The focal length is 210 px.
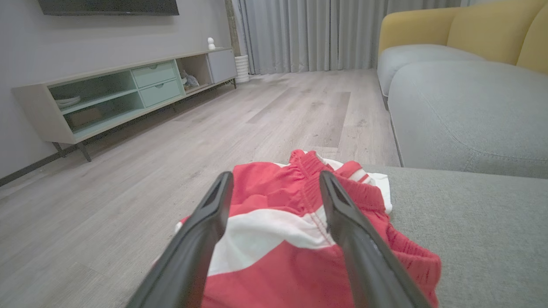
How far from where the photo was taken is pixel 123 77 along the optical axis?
1.630m

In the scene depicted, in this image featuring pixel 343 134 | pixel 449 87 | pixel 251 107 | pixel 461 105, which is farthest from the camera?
pixel 251 107

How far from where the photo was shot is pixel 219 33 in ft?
9.867

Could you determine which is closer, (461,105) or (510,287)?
(510,287)

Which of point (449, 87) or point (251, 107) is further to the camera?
point (251, 107)

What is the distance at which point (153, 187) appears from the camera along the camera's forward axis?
1034 mm

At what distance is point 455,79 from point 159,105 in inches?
76.18

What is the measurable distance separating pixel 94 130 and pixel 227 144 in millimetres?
894

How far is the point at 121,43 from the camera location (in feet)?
5.906

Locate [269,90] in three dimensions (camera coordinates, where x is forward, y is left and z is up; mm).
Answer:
(2618, 55, 773)

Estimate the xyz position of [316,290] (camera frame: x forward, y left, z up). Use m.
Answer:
(0.113, -0.023, -0.075)

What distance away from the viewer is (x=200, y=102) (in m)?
2.428

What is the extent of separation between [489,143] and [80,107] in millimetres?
1936

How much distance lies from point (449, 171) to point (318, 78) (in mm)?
2848

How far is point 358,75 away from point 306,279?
310.3 cm

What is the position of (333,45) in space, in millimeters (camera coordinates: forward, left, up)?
(3224, -894, 1626)

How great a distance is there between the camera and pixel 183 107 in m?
2.301

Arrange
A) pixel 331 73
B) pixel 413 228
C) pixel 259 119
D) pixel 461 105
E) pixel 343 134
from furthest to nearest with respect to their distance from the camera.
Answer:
pixel 331 73 → pixel 259 119 → pixel 343 134 → pixel 461 105 → pixel 413 228

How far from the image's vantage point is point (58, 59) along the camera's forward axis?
1.401 meters

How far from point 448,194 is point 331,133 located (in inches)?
44.12

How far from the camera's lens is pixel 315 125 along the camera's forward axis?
1497 millimetres

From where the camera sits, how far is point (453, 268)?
0.171 metres

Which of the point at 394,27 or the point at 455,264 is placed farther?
the point at 394,27
